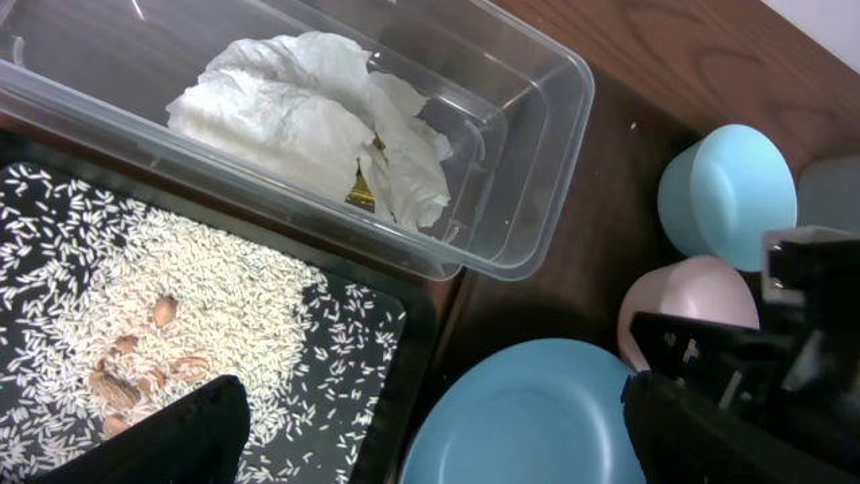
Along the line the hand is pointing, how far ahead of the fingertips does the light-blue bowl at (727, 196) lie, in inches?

11.8 inches

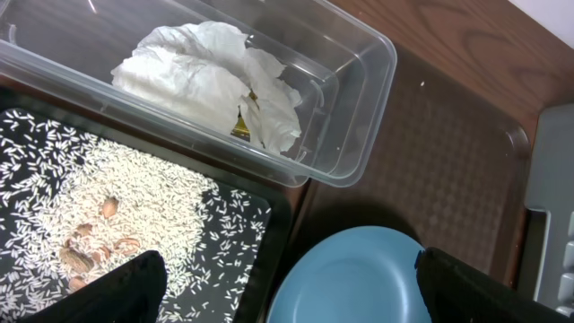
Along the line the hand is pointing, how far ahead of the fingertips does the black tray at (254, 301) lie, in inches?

5.0 inches

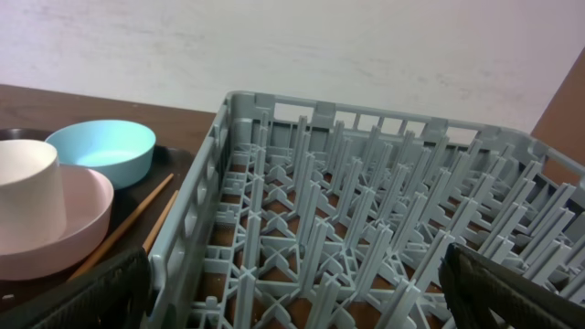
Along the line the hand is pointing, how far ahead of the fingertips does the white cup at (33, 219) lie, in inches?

4.8 inches

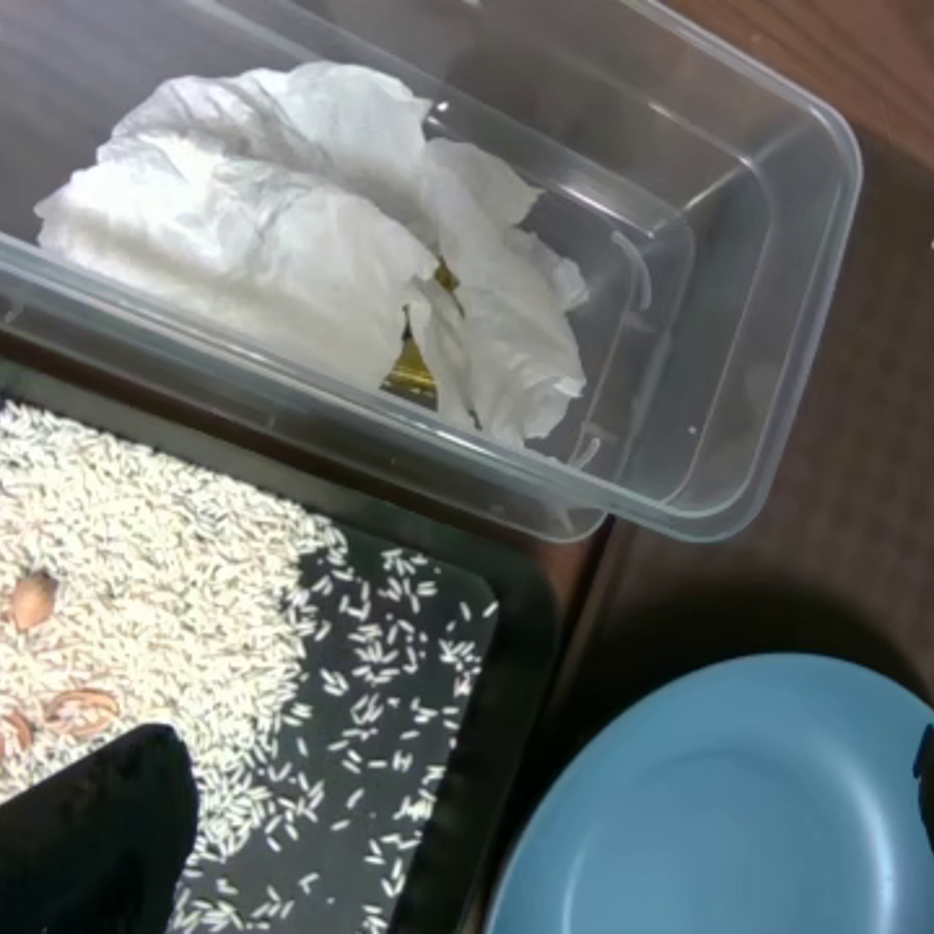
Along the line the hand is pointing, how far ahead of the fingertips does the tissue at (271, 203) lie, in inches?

6.2 inches

